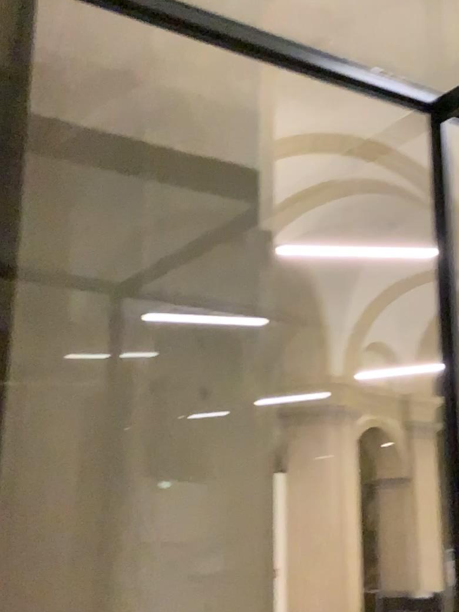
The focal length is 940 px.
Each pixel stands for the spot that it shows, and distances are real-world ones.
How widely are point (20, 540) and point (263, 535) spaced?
2.98ft

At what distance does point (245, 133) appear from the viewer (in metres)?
3.42

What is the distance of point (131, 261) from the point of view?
9.73 ft

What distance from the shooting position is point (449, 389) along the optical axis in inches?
117

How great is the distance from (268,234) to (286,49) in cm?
86

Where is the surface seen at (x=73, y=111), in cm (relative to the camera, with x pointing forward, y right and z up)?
(297, -49, 62)

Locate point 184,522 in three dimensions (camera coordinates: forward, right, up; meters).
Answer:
(2.87, -0.14, -0.65)

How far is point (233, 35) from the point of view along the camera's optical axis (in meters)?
2.82

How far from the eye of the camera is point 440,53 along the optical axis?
308 centimetres

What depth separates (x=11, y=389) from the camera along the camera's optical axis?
2.69 metres

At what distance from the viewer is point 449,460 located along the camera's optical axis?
291cm

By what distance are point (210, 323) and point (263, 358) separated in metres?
0.36

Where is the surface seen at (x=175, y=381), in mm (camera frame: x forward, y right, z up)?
(2958, -169, -233)

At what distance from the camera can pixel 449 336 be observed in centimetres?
303

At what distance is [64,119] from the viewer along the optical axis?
2.95 meters
